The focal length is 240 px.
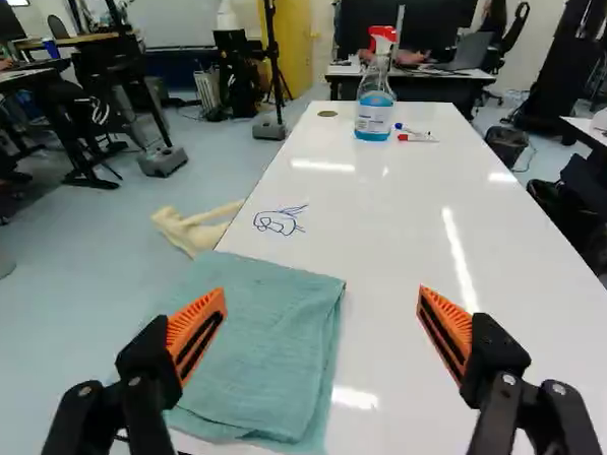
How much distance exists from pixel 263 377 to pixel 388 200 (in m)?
0.39

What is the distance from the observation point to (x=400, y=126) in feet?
2.60

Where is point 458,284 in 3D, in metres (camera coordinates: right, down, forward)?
(0.213, 0.079, 0.316)

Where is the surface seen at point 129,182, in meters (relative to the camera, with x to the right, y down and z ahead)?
(-1.522, -0.394, 2.242)

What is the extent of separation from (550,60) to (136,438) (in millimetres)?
3916

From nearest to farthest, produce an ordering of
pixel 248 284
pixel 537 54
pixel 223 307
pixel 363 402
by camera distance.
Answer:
pixel 223 307 < pixel 363 402 < pixel 248 284 < pixel 537 54

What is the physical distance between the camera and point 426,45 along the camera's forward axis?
1.61m

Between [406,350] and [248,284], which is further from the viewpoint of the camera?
[248,284]

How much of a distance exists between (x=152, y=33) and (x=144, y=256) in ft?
13.62

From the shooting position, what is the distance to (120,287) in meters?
1.33

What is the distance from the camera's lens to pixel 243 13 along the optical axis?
3573 mm

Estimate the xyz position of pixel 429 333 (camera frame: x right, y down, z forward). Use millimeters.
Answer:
(83, 70, 152)

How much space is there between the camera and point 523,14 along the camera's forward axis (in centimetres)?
312.6

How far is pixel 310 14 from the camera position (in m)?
3.85

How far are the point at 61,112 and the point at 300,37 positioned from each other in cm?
311.2

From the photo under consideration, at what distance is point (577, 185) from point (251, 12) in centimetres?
430.7

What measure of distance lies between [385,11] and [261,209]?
175.1 cm

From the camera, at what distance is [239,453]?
19.1 centimetres

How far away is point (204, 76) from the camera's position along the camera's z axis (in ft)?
10.49

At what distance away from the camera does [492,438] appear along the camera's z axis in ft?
0.25

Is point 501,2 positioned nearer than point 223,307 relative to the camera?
No

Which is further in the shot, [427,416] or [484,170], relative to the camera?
[484,170]

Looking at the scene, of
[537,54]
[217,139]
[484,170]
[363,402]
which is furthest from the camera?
[537,54]
